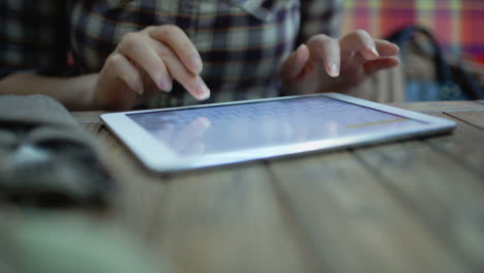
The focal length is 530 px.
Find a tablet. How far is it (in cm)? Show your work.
Location: (262, 130)
Edge pixels: (119, 137), (451, 121)
Size in pixels = √((451 - 119)² + (137 - 121)²) = 332 px
Actual size ≈ 23.5 cm
Distance = focal length · actual size / size in pixels = 530 · 23.5 / 332 = 37.5 cm
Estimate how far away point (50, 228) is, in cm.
25.5
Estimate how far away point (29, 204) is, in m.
0.269
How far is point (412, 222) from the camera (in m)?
0.264
